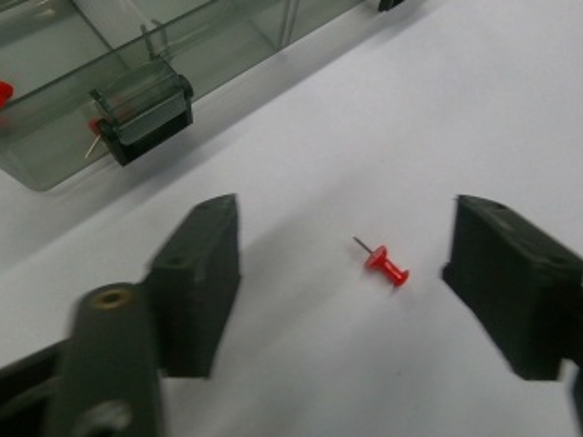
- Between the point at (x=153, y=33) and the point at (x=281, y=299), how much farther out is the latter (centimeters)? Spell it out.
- three centimetres
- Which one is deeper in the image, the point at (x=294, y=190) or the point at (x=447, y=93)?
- the point at (x=447, y=93)
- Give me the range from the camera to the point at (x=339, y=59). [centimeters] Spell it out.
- sixteen centimetres
